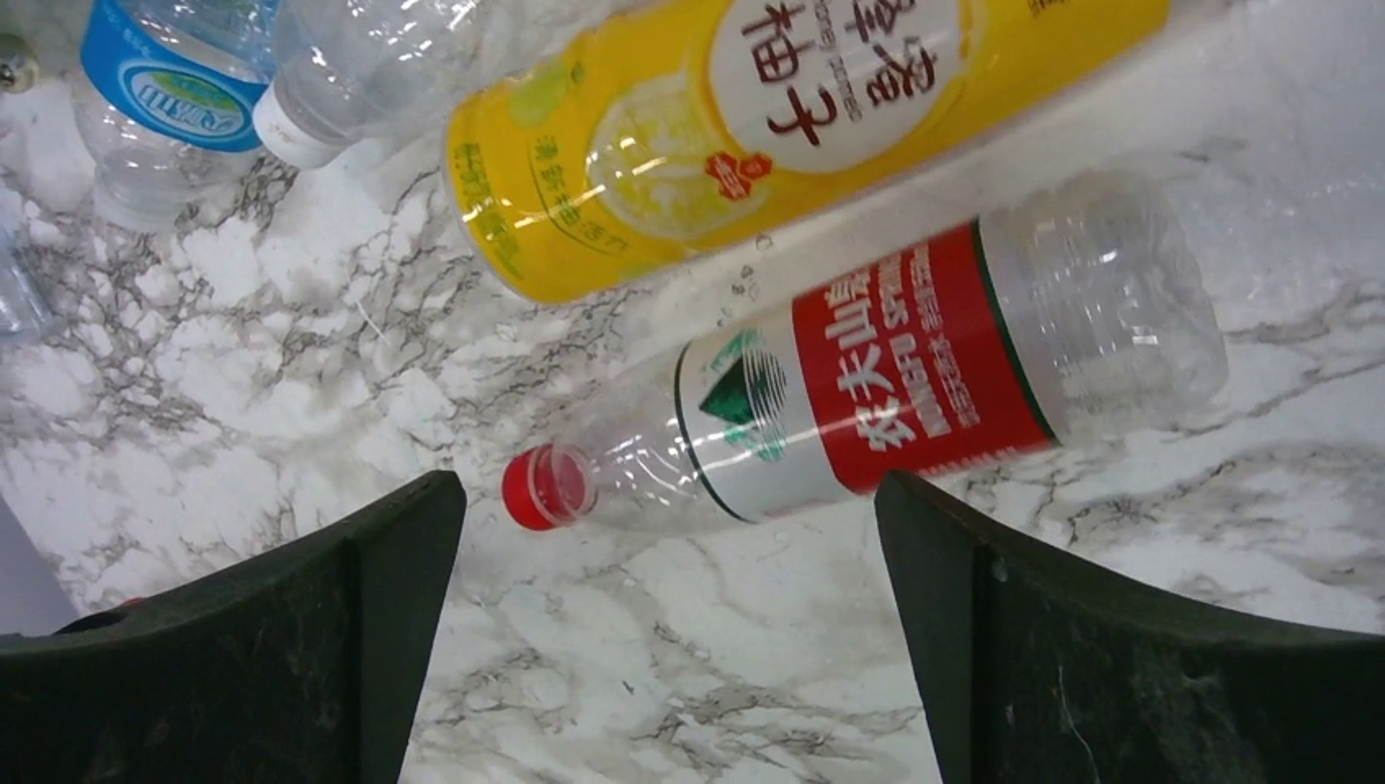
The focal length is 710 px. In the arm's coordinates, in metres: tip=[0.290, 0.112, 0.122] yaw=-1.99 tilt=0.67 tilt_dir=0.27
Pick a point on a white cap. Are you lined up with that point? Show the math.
White cap: pixel (291, 142)
Where the gripper would land, going straight down: (751, 406)
Gap right in the image ≈ -0.182 m
Gap up in the image ≈ 0.065 m
Image right, in the arm's axes = (cos(yaw), sin(yaw)) = (cos(-1.99), sin(-1.99)) = (-0.407, -0.913)
Image up, in the arm's axes = (-sin(yaw), cos(yaw)) = (0.913, -0.407)
Move = gap right * image right + gap up * image up = -0.182 * (-0.407, -0.913) + 0.065 * (0.913, -0.407) = (0.133, 0.140) m
New position = tip + move = (0.290, 0.112) + (0.133, 0.140) = (0.423, 0.252) m
Distance to move = sqrt(0.133^2 + 0.140^2) = 0.193 m
Lined up (within 0.02 m)? 0.193 >= 0.02, so no
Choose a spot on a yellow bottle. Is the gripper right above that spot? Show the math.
Yellow bottle: pixel (719, 113)
Where the gripper would land, going straight down: (751, 406)
Gap right in the image ≈ -0.007 m
Gap up in the image ≈ 0.073 m
Image right, in the arm's axes = (cos(yaw), sin(yaw)) = (cos(-1.99), sin(-1.99)) = (-0.407, -0.913)
Image up, in the arm's axes = (-sin(yaw), cos(yaw)) = (0.913, -0.407)
Move = gap right * image right + gap up * image up = -0.007 * (-0.407, -0.913) + 0.073 * (0.913, -0.407) = (0.069, -0.023) m
New position = tip + move = (0.290, 0.112) + (0.069, -0.023) = (0.359, 0.089) m
Distance to move = sqrt(0.069^2 + (-0.023)^2) = 0.073 m
Lined up (within 0.02 m)? 0.073 >= 0.02, so no
